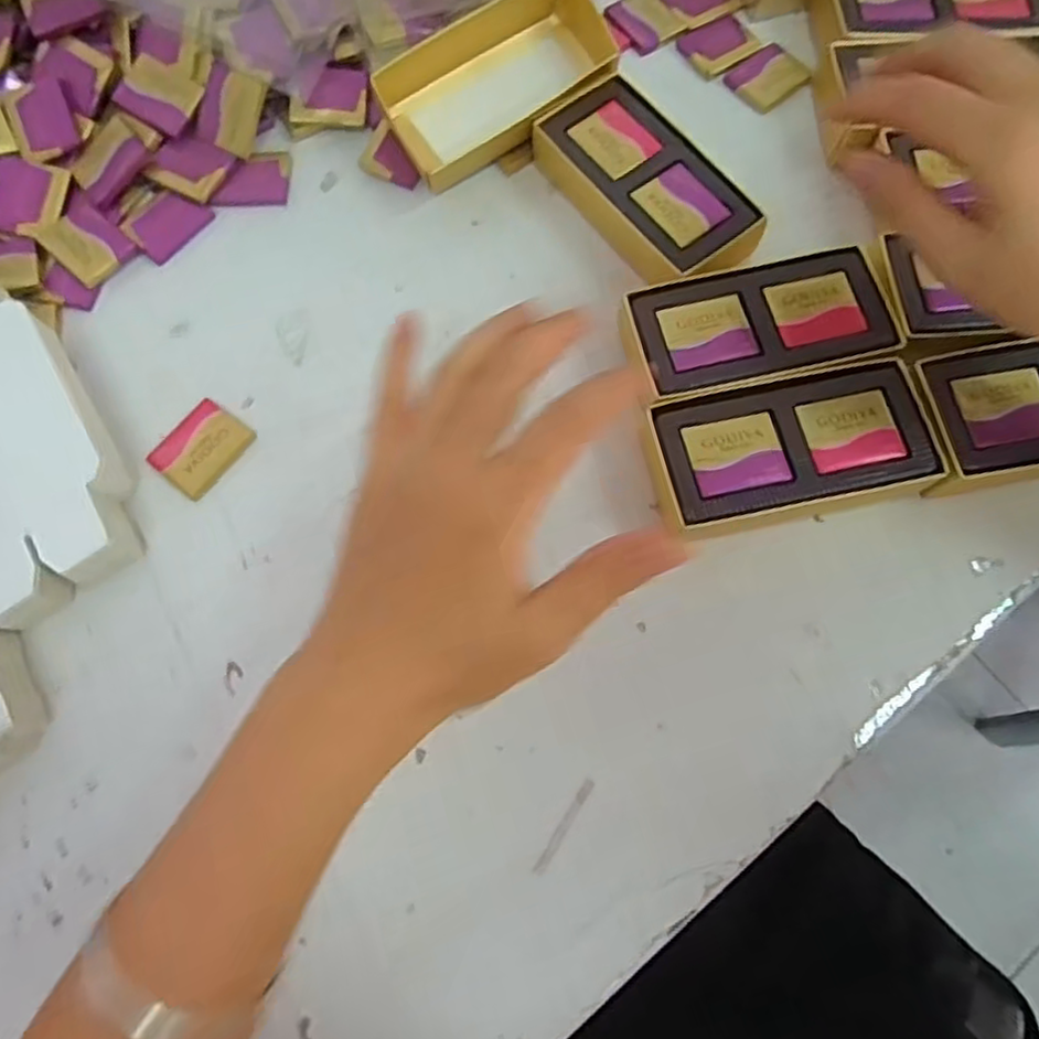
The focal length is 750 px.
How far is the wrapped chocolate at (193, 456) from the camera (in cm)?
34.5
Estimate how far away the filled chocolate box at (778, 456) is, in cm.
32.2
